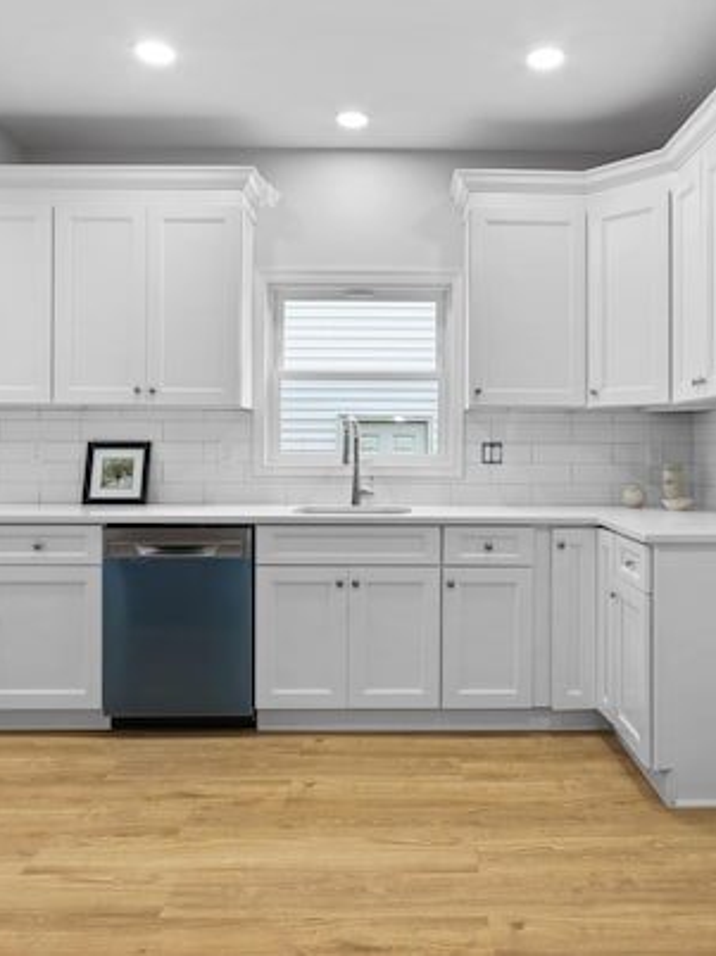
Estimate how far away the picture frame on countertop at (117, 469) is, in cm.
427.0
